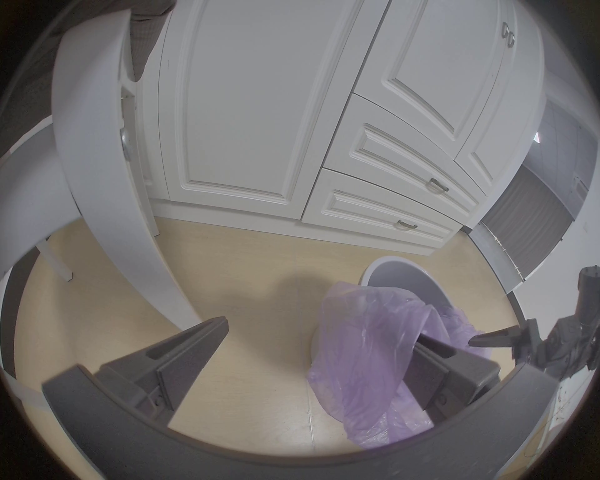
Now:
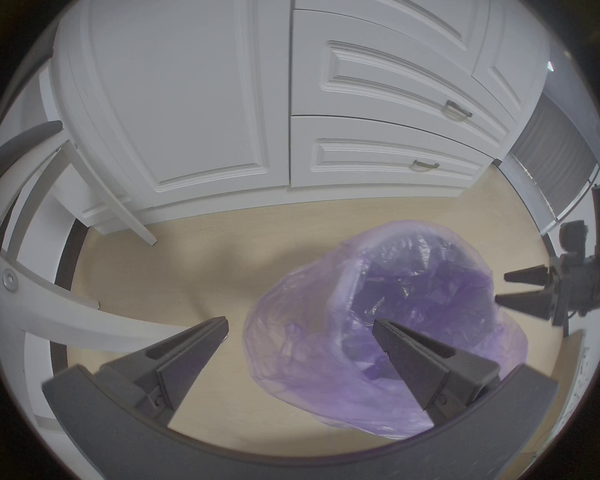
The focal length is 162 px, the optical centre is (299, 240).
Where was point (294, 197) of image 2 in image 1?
[299, 231]
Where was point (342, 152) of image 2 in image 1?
[348, 204]
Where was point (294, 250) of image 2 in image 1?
[293, 275]
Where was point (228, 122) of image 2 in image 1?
[275, 155]
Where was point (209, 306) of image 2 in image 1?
[203, 310]
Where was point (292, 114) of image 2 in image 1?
[323, 167]
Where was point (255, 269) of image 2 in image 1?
[256, 285]
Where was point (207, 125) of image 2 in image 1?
[258, 151]
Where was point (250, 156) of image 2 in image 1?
[279, 187]
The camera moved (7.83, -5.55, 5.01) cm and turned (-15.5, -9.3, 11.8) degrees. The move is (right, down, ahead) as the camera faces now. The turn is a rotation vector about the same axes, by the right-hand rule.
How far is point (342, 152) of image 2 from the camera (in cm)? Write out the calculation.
Same point in image 1: (348, 204)
Lens distortion: too large to triangulate
Estimated depth ≈ 33.8 cm
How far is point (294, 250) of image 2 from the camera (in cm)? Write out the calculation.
Same point in image 1: (293, 275)
Lens distortion: small
With the camera's turn undone = (293, 275) rotated by (15.5, 9.3, -11.8) degrees = (322, 229)
Disparity in x = 322 - 294 = 28 px
Pixels from centre = 322 - 299 = 23 px
Depth = (focal length × move right - pixels from centre × move ahead) / disparity = (162 × 7.83 - 23 × 5.01) / 28 = (1268.46 - 115.23) / 28 = 1153.23 / 28 = 41.2 cm
